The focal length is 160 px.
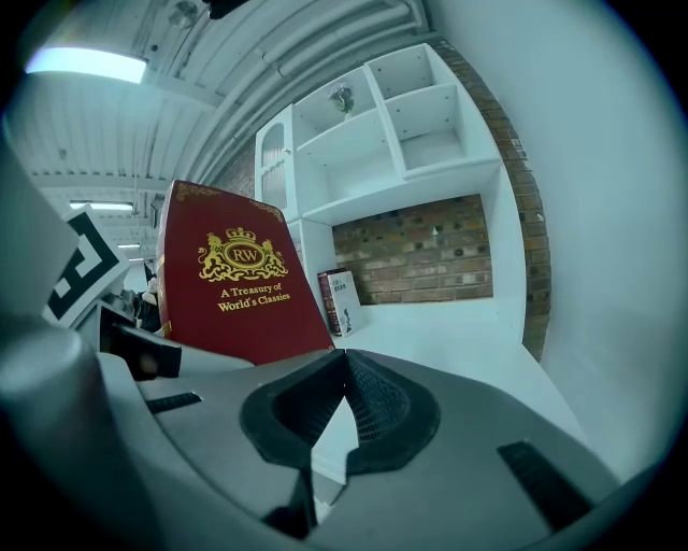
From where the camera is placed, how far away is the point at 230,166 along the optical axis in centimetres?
151.5

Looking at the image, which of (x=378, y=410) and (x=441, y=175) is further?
(x=441, y=175)

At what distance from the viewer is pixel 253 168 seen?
1268 millimetres

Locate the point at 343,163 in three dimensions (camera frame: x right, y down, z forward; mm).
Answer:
(-6, -569, 748)

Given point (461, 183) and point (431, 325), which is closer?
point (461, 183)

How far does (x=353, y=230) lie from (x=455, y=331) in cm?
67.1

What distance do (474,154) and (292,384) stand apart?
2.481ft

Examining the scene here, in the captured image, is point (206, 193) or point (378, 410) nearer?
point (378, 410)

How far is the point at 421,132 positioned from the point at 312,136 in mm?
540

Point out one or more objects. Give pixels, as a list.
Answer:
- book [237, 285]

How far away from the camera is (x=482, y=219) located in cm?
56.5

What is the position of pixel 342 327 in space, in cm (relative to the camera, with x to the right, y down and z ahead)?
(-0.9, 22.0, 63.5)

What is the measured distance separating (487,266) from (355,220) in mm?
682

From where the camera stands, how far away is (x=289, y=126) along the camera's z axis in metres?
0.598

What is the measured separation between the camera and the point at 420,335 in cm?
53.9

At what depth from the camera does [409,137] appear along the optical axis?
0.575 metres

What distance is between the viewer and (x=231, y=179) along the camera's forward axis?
1493 mm

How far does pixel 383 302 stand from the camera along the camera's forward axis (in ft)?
2.710
